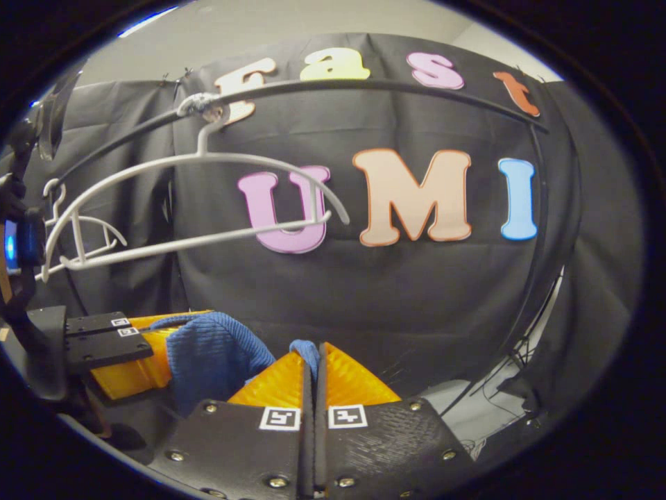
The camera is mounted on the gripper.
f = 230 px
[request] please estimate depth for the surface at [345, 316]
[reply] Somewhere near 28.3in.
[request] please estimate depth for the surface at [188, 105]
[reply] Somewhere near 5.7in.
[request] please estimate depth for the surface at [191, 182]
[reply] Somewhere near 27.6in.
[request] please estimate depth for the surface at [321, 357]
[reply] Somewhere near 4.6in.
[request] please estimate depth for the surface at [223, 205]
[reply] Somewhere near 27.7in.
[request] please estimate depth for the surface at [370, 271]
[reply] Somewhere near 26.4in.
